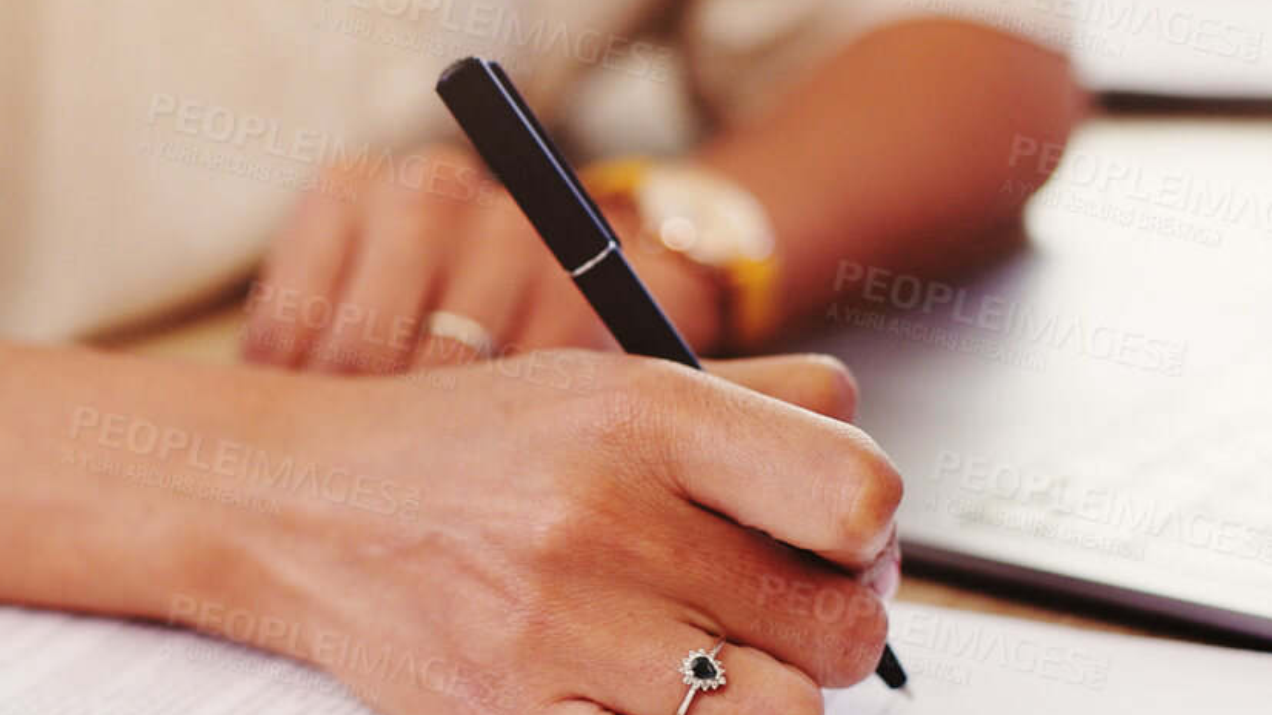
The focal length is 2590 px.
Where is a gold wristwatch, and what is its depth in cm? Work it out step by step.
Pixel: (702, 229)
Endpoints: (614, 156), (777, 305)
Size in the image = sqrt((777 - 614)^2 + (305 - 156)^2) = 221 px
True size: about 4.9 cm
Distance from the camera = focal length * true size / size in the image = 2590 * 4.9 / 221 = 57.4 cm
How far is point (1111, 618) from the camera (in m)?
0.443
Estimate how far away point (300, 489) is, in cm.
43.1
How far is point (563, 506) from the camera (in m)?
0.405
